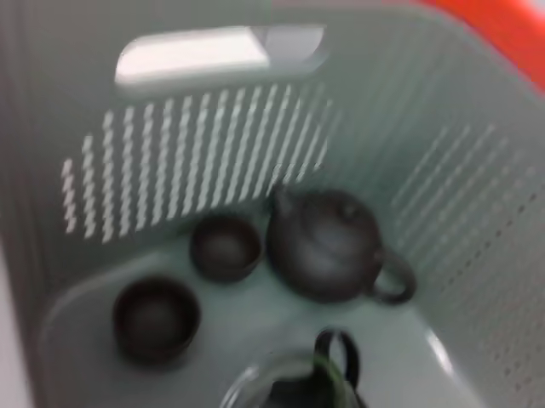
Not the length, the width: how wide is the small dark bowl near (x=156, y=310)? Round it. 5 cm
